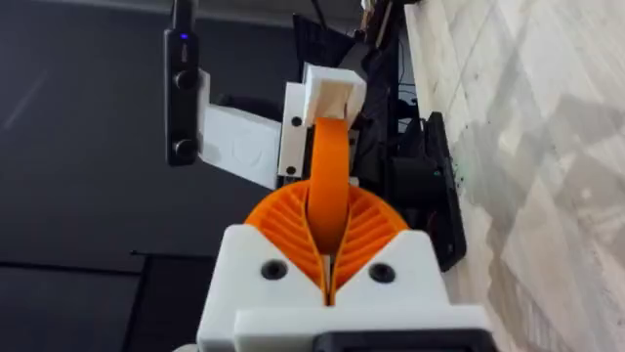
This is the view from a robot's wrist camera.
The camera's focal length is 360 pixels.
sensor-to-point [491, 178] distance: 340 mm
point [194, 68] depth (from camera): 322 mm
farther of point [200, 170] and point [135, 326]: point [200, 170]
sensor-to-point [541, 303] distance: 257 mm
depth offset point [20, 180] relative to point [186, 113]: 1947 mm
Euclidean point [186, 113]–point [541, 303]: 329 mm
